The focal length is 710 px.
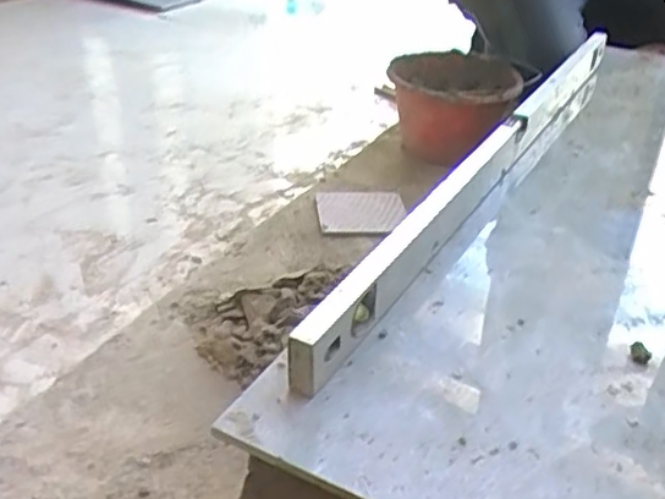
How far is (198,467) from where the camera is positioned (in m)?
0.726

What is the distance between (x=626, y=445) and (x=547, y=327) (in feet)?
0.420

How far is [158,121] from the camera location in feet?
6.701

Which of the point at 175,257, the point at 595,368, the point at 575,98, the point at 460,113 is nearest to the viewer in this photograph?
the point at 595,368

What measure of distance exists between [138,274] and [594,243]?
86.1 cm

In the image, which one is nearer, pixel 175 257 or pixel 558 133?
pixel 558 133

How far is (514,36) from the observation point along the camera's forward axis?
136.0 centimetres

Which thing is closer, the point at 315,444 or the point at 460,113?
the point at 315,444

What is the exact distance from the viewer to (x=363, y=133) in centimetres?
186.3

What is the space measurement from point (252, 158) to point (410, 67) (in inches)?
18.84

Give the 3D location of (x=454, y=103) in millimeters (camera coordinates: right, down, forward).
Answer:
(207, -249, 1203)

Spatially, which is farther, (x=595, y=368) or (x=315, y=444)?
(x=595, y=368)

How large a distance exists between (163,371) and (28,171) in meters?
0.954

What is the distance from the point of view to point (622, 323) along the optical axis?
1.934 ft

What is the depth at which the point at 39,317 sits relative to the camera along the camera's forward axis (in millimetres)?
1160

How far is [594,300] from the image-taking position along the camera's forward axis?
2.024ft

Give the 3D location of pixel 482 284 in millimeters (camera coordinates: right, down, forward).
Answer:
(134, 31, 631)

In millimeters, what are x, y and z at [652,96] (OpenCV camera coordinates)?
(491, -236, 1085)

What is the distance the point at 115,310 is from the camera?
1203 mm

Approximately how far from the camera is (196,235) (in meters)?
1.365

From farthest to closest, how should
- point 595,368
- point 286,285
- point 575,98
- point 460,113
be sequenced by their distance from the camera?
point 460,113 > point 575,98 > point 286,285 > point 595,368

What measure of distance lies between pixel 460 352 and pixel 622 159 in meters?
0.458

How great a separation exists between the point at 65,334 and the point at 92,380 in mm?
355
